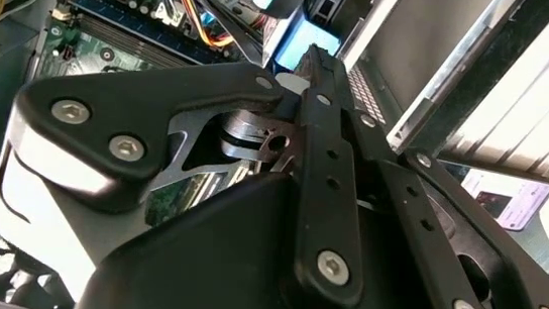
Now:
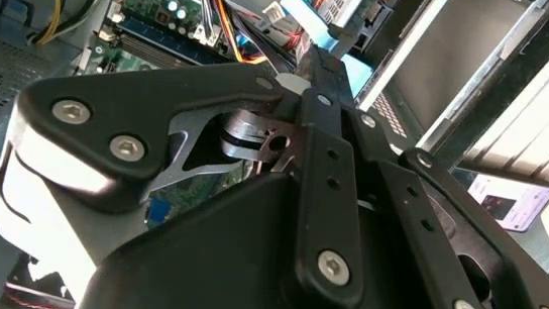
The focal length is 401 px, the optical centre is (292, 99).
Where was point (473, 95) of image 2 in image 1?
[457, 70]
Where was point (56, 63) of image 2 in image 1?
[6, 44]
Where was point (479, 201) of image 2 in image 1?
[474, 198]
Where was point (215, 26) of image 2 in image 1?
[176, 3]
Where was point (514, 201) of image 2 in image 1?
[509, 198]
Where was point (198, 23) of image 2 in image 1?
[160, 1]
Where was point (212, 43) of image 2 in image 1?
[176, 23]
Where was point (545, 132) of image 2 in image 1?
[542, 124]
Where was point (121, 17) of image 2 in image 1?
out of view
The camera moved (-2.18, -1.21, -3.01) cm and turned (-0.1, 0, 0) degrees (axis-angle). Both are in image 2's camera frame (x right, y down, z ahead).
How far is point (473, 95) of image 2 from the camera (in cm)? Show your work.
Same point in image 1: (457, 70)
Lens distortion: small
Corrected for the turn = (457, 70) rotated by (0.1, 0, 0) degrees = (457, 69)
Disparity in y = 69 - 95 = -26 px
Pixels from centre = 69 - 99 = -30 px
Depth = (focal length * move down - pixels from centre * move ahead) / disparity = (401 * (-1.21) - (-30) * (-3.01)) / (-26) = (-485.21 - 90.3) / (-26) = -575.51 / (-26) = 22.1 cm
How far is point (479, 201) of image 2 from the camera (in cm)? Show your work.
Same point in image 1: (474, 198)
Lens distortion: small
Corrected for the turn = (474, 198) rotated by (0.1, 0, 0) degrees = (474, 197)
Disparity in x = 474 - 479 = -5 px, too small to triangulate
Estimated depth ~ 47.2 cm
